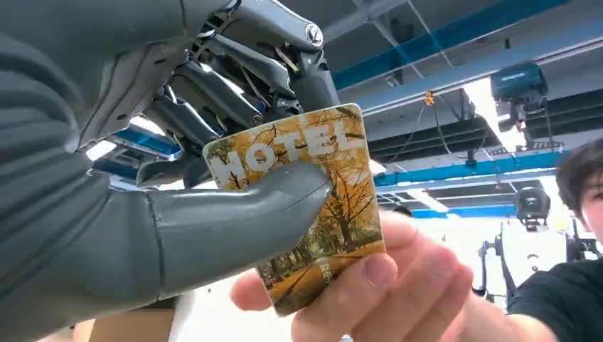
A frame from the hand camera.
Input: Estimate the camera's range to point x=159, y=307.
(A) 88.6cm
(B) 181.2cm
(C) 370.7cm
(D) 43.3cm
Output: A
